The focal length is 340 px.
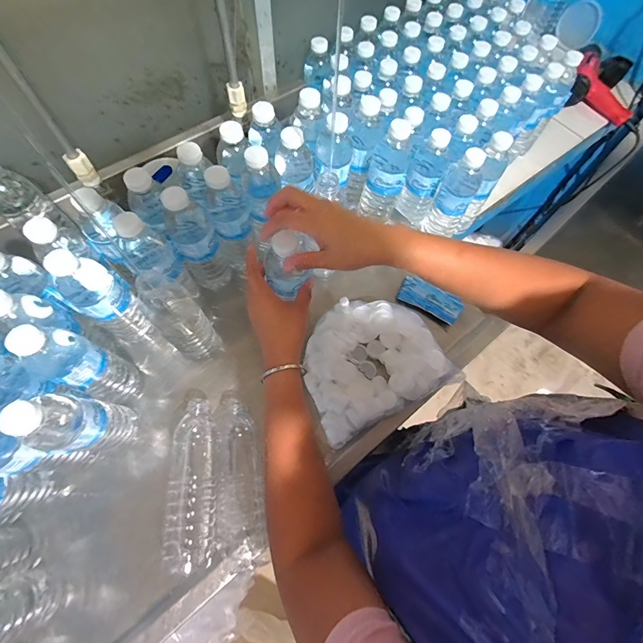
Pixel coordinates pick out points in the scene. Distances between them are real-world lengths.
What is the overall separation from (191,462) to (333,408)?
0.217 meters

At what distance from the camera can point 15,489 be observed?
407 millimetres

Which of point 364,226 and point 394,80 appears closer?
point 364,226

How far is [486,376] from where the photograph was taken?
145.0 centimetres

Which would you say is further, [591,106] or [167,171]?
[591,106]

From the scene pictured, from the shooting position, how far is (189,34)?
0.583m

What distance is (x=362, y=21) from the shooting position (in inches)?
26.21

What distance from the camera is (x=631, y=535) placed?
0.168 m

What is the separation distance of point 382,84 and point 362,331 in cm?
47.8

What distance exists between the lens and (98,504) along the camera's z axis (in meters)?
0.480

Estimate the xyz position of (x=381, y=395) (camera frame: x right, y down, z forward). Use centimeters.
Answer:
(8.9, 11.0, 50.4)

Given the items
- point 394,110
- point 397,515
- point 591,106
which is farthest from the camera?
point 591,106

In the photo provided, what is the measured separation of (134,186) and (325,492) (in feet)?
1.437

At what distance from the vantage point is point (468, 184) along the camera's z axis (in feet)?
2.000

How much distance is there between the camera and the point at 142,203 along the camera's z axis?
459 millimetres

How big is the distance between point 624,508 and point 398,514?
163mm

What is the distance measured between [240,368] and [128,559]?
0.957 ft

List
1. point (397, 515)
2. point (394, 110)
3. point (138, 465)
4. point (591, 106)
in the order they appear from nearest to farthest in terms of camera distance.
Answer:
point (397, 515)
point (138, 465)
point (394, 110)
point (591, 106)

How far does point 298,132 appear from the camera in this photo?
469 mm

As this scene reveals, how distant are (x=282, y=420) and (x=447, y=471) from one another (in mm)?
178

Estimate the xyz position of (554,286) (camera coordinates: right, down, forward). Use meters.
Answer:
(0.240, -0.036, 0.350)

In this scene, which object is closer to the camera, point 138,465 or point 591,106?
point 138,465

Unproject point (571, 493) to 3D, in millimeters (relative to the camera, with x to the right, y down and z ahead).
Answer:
(140, 96, 189)
